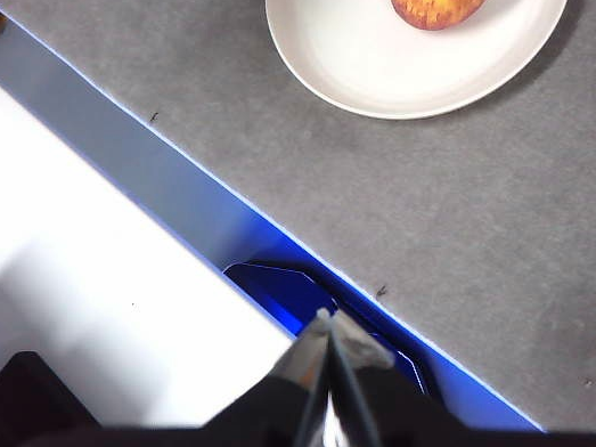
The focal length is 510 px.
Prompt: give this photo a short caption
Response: gripper over a grey tabletop's blue edge

Prompt: Give me the range from the camera to the surface at column 468, row 237. Use centimetres.
Response: 31.5

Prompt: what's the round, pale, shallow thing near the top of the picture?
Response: a plate

Prompt: does the surface at column 150, row 332 sit closer to the lens than the surface at column 104, row 40 does
Answer yes or no.
Response: yes

Prompt: Give me the depth of the plate seen at column 357, row 49. Use centimetres.
Response: 36.1

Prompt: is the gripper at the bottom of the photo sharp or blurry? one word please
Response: blurry

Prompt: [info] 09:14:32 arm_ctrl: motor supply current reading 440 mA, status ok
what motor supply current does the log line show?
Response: 440 mA

Prompt: how far apart the surface at column 155, row 118 and the plate seen at column 357, row 49
Use centimetres.
Response: 15.9

